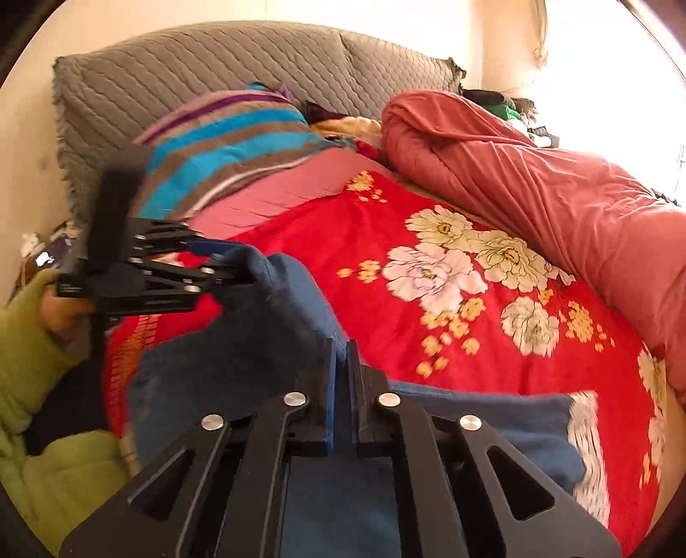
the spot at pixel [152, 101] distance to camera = 47.1 centimetres
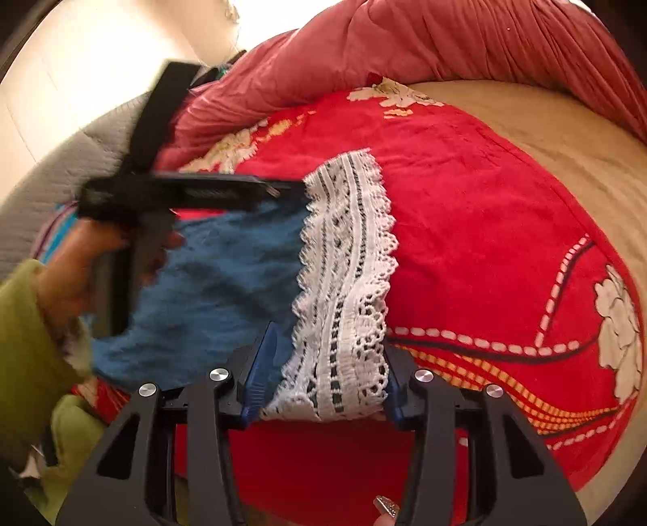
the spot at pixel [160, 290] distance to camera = 22.0 centimetres
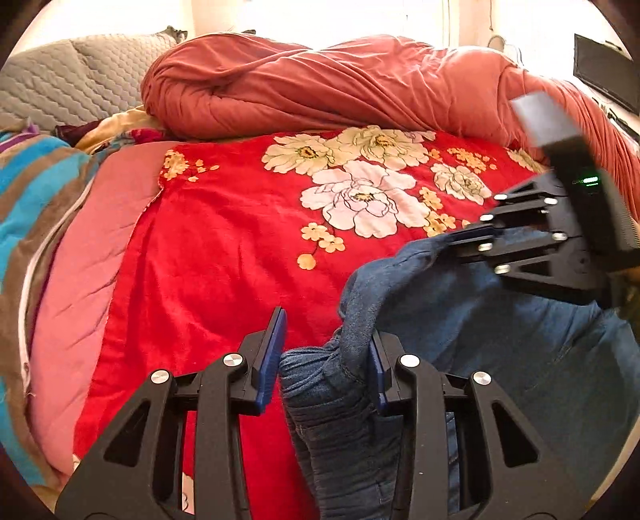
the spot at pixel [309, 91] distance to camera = 42.6 centimetres
